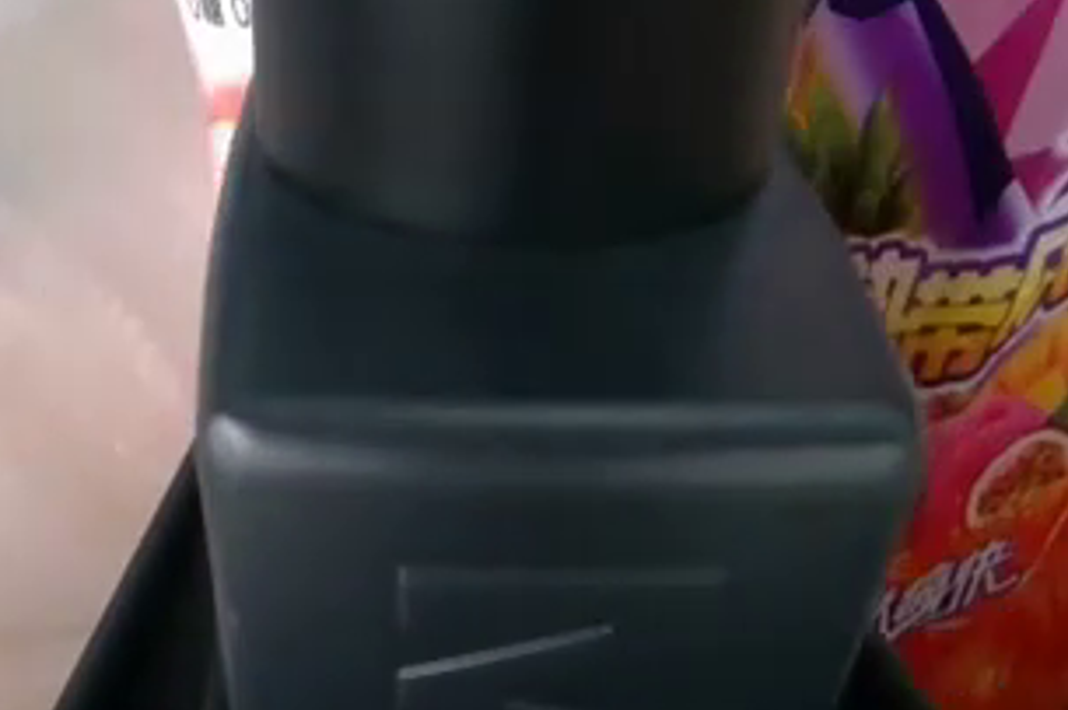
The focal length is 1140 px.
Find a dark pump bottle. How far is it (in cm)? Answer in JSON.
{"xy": [558, 449], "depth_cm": 5.2}
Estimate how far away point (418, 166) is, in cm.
6.0
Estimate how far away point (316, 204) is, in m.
0.07
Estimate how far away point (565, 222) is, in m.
0.06
